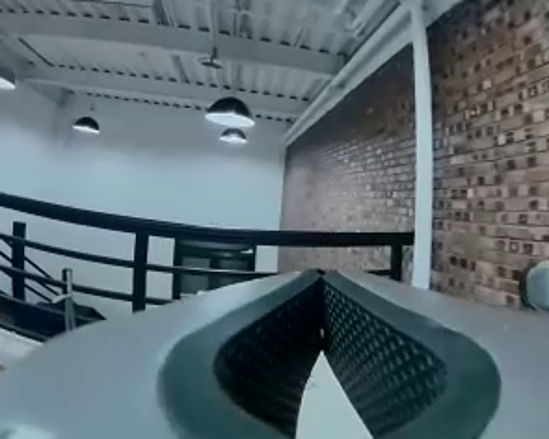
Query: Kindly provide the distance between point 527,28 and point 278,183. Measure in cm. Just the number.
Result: 556.9
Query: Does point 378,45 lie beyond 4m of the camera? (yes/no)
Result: no
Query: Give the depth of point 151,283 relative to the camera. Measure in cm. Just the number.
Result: 649.8
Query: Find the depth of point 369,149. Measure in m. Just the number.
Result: 2.414
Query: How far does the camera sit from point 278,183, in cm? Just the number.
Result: 620.1
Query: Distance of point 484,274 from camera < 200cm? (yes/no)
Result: yes
